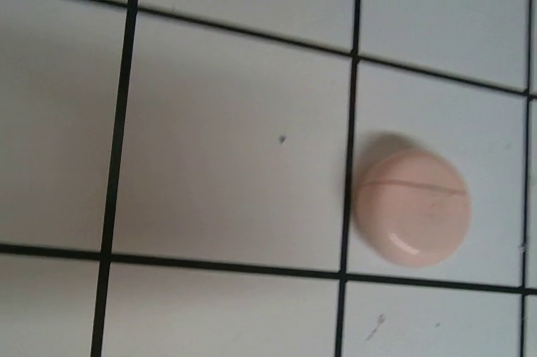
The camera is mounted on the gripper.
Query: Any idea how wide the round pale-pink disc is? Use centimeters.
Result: 5.0
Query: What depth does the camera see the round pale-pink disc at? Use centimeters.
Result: 15.7
